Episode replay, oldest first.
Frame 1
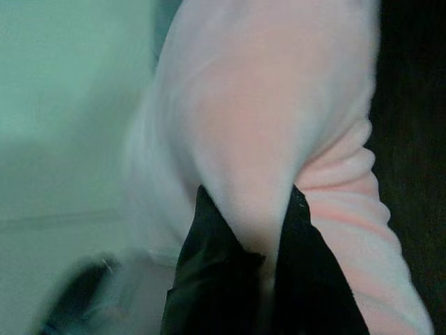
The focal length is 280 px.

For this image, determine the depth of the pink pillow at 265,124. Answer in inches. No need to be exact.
3 inches
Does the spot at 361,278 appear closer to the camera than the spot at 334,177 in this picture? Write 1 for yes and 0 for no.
1
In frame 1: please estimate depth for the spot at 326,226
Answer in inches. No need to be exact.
4 inches
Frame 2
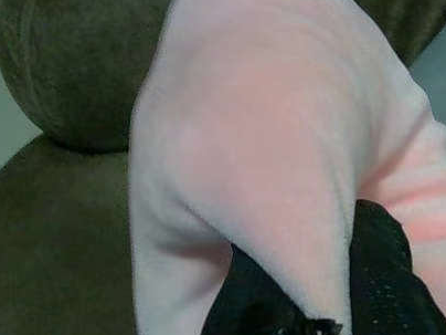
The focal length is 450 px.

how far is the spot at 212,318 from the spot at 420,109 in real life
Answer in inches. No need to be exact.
5 inches
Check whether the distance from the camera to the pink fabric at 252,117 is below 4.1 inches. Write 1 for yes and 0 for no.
1
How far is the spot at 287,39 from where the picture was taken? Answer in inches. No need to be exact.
4 inches
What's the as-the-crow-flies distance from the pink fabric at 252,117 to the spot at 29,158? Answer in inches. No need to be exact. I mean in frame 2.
24 inches
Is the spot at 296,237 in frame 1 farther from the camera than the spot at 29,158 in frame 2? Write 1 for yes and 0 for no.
0
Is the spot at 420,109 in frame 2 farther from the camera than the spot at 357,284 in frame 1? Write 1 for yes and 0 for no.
1
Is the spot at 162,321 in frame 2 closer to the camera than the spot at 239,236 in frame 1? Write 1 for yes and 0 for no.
0
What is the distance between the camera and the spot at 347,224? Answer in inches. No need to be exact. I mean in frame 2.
3 inches
